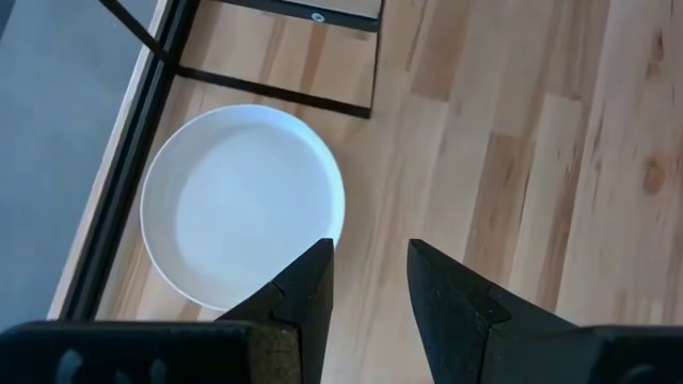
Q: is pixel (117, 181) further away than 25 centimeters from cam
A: Yep.
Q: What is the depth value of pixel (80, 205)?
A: 115.7 centimeters.
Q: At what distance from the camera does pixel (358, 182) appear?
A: 33.1 centimeters.
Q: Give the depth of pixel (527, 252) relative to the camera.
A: 31.5 centimeters.
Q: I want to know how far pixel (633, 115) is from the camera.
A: 32.7 centimeters.
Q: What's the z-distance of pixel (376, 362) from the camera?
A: 30.8 centimeters.
